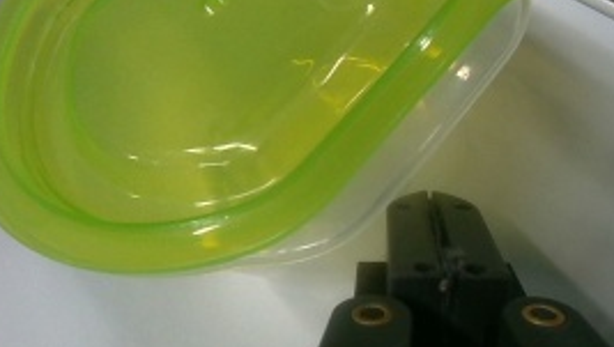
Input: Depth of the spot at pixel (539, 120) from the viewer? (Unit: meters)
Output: Roughly 0.123 m
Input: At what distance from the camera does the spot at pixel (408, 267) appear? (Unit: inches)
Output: Roughly 3.0 in
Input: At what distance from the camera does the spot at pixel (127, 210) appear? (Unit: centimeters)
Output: Roughly 16.0 cm
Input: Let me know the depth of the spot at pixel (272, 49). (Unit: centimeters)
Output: Roughly 17.4 cm
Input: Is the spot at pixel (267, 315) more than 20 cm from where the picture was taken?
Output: No
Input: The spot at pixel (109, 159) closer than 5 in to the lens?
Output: No
